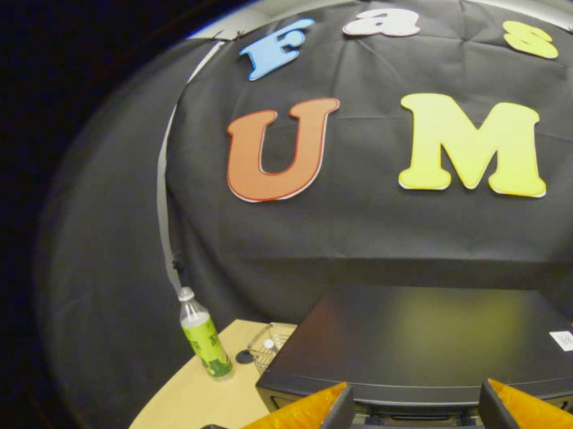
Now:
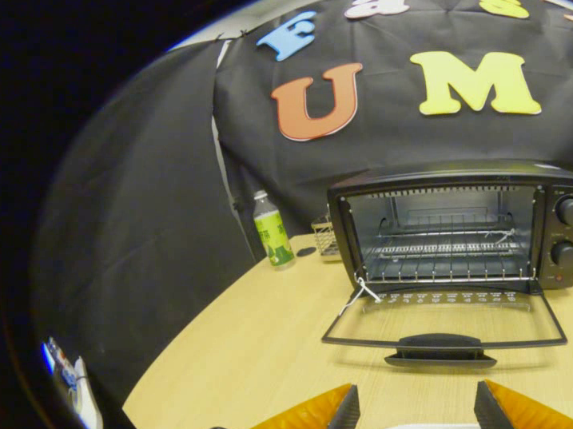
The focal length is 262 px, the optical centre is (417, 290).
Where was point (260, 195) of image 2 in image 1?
[187, 296]
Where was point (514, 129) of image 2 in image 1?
[509, 218]
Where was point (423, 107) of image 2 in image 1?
[404, 177]
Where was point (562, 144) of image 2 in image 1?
[560, 241]
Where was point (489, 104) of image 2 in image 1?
[486, 180]
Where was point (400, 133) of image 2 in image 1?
[369, 211]
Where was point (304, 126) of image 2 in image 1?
[255, 182]
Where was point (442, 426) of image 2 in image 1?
out of view
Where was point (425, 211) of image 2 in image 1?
hidden
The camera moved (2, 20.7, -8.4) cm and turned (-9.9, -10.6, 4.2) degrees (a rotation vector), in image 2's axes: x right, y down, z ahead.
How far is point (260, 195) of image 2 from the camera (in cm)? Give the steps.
Same point in image 1: (187, 296)
Lens distortion: too large to triangulate
Depth ~ 44.4 cm
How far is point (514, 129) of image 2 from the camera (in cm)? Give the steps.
Same point in image 1: (509, 218)
Lens distortion: too large to triangulate
Depth ~ 53.4 cm
